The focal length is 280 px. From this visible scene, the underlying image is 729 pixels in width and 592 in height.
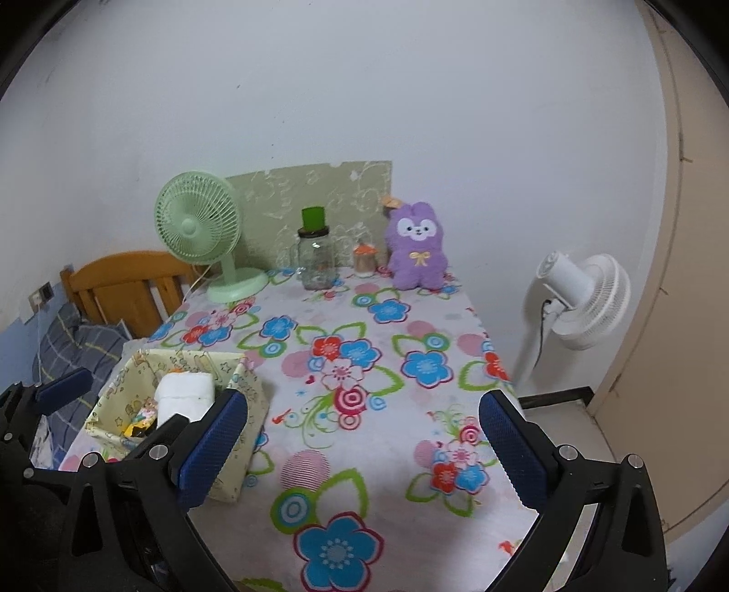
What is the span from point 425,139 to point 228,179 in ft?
1.70

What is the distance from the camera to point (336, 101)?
0.53 metres

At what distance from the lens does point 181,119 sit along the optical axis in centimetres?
52.1

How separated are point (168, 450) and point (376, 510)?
24.1 centimetres

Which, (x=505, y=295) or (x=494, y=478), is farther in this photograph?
(x=505, y=295)

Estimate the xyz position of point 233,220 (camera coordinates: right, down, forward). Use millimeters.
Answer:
(-261, -185, 505)

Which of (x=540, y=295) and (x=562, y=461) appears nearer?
(x=562, y=461)

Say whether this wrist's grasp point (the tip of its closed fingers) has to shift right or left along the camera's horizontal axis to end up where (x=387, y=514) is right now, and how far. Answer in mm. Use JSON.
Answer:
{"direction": "right", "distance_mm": 24}

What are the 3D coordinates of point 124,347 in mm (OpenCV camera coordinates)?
(-757, 113, 647)

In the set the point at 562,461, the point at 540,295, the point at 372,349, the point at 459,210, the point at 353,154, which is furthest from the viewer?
the point at 540,295

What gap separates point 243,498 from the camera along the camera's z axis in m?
0.24

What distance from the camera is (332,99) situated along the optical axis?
53.0 cm

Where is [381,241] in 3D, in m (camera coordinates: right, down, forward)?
(0.051, -0.185, 0.722)

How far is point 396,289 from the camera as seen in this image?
62.9 cm

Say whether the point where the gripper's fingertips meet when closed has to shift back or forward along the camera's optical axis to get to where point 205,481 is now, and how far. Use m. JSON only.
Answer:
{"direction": "back", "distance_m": 0.062}

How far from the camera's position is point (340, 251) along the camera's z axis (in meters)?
0.74

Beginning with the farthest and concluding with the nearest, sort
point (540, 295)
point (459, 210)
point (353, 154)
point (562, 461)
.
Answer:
point (540, 295) > point (459, 210) > point (353, 154) > point (562, 461)

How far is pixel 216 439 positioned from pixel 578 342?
76.9cm

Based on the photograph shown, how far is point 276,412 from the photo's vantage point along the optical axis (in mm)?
346

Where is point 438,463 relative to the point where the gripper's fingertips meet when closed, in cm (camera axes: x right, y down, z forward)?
(8.4, 13.3, 14.4)

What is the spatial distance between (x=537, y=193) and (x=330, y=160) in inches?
22.24

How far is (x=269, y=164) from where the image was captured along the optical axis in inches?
24.29

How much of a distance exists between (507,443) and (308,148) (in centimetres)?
70.8

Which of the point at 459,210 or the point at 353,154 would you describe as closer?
the point at 353,154

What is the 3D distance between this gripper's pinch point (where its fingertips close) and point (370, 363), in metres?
0.30

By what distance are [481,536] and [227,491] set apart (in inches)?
10.04

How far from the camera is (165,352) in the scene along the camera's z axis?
12.07 inches
